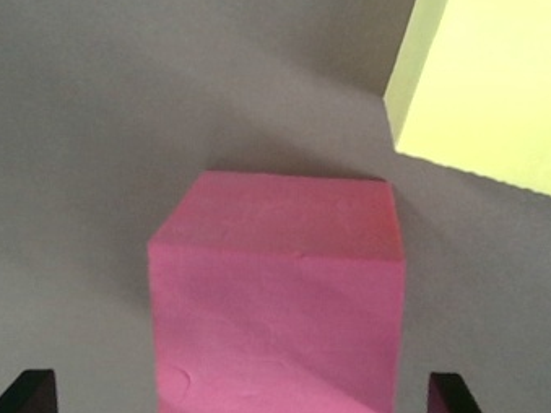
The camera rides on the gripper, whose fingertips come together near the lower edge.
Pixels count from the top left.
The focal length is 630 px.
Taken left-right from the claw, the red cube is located one centimetre to the right.
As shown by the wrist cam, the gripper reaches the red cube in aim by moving up.
